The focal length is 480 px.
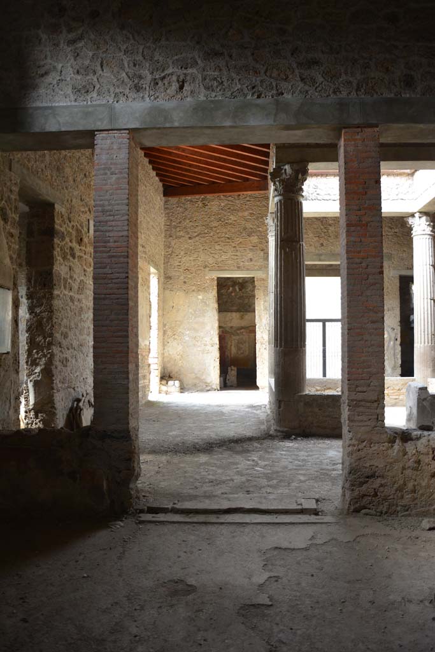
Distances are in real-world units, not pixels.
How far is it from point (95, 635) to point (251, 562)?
129cm

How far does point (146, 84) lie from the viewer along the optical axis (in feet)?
15.1

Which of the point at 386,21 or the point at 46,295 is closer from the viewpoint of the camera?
the point at 386,21

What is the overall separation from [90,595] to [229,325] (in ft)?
50.5

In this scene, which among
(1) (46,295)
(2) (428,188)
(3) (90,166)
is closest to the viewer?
(1) (46,295)

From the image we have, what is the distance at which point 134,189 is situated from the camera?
486 cm

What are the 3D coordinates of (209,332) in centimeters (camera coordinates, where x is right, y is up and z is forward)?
(-23, -20, 1439)

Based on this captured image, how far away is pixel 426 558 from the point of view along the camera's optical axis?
3660 mm

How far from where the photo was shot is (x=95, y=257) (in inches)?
184

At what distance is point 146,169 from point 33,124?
745cm

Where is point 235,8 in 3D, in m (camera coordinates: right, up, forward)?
(0.18, 3.02, 4.54)

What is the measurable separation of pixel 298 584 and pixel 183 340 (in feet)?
37.1

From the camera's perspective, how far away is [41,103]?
464cm

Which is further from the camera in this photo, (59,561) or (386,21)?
(386,21)

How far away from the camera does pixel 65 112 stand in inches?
182

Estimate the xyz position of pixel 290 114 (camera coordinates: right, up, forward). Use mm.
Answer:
(696, 2006, 4535)

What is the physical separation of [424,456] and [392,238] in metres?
11.6

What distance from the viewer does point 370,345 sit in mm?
4477

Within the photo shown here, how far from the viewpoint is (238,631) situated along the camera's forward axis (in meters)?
2.73

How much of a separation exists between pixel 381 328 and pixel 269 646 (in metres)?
2.83

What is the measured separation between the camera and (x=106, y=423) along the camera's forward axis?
4.63 meters

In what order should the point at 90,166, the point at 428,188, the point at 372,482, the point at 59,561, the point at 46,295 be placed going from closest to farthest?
the point at 59,561 < the point at 372,482 < the point at 46,295 < the point at 90,166 < the point at 428,188
